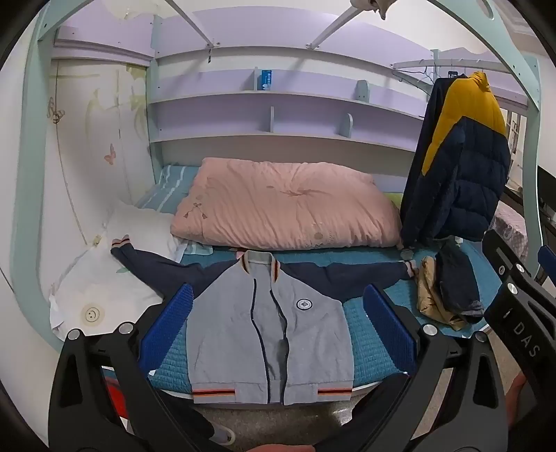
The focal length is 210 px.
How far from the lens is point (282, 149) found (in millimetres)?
1117

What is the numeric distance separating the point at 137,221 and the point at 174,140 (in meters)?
0.569

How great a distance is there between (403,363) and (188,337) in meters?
0.556

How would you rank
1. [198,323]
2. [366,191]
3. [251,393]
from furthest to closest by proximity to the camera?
[366,191]
[198,323]
[251,393]

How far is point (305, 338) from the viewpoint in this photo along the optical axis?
0.479m

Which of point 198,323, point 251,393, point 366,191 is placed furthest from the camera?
point 366,191

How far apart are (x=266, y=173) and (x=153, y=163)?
2.345ft

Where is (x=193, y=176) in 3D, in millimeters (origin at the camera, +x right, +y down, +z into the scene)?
(-481, -282, 1177)

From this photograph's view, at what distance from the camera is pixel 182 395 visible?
1.140 feet

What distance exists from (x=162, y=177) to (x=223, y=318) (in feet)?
3.219

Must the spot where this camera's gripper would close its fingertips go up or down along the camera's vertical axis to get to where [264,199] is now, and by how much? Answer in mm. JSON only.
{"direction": "up", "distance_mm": 127}

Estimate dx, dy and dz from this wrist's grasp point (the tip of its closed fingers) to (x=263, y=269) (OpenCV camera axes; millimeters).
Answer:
(-40, 119, 595)

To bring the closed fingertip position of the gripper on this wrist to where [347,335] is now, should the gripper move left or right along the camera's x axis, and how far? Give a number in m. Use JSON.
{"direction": "right", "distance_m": 0.184}

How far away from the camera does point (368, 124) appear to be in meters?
1.005

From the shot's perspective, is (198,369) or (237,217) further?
(237,217)

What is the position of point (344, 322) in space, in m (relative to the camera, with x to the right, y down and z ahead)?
(0.184, 0.260, 0.509)

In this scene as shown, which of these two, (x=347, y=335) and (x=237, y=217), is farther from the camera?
(x=237, y=217)

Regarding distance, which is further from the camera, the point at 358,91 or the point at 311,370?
the point at 358,91

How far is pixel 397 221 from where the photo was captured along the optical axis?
2.308 ft

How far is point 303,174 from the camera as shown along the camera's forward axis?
0.836m

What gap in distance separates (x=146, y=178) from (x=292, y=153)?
2.739ft

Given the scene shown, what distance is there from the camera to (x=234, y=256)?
786 millimetres

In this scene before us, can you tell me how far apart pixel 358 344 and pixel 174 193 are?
105.2cm

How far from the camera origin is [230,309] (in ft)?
1.872

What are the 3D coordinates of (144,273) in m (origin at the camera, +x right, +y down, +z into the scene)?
(-0.424, 0.156, 0.589)

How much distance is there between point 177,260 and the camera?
2.457 feet

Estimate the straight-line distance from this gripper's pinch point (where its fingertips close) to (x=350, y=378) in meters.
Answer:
0.434
